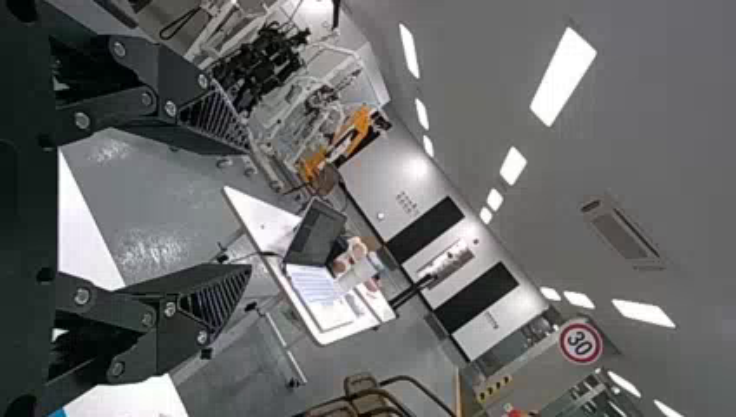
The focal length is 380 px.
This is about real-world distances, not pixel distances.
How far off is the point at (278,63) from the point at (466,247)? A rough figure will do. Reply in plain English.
Straight-line distance, the point at (466,247) to the point at (278,63): 7.0 m.

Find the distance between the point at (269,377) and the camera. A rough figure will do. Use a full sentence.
Judging by eye, the point at (269,377) is 2.0 m from the camera.

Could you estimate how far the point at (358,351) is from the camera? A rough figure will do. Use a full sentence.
The image puts the point at (358,351) at a depth of 3.5 m.

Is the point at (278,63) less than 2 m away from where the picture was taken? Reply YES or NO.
NO.

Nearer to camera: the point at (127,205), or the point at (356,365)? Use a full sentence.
Of the point at (127,205) and the point at (356,365), the shallower in depth is the point at (127,205).

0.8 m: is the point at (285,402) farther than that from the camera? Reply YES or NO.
YES.

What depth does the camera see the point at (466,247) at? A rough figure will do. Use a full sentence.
From the lens, the point at (466,247) is about 9.1 m away.

